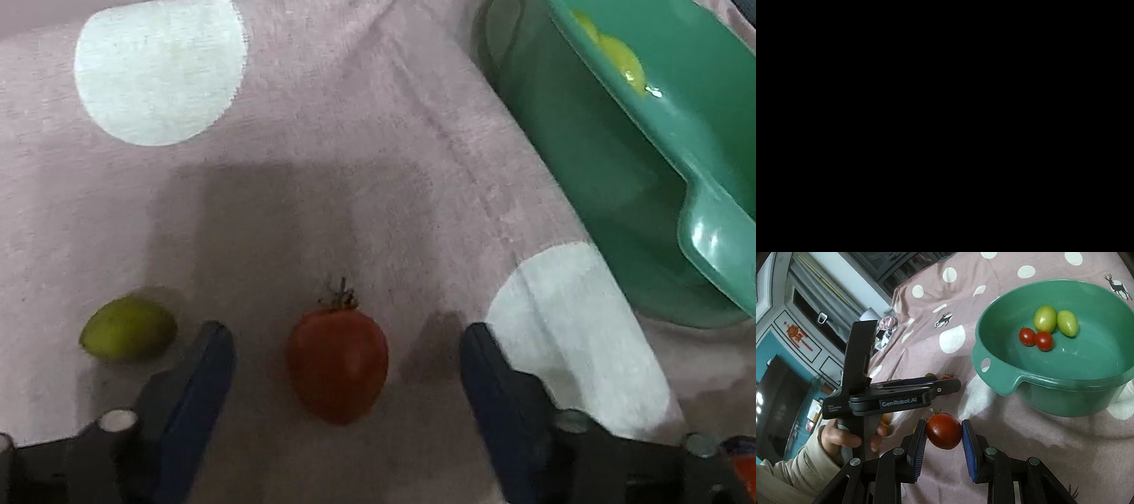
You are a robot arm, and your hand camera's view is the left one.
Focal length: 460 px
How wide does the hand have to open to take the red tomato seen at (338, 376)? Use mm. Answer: 29mm
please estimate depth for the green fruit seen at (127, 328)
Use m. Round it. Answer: 0.11m
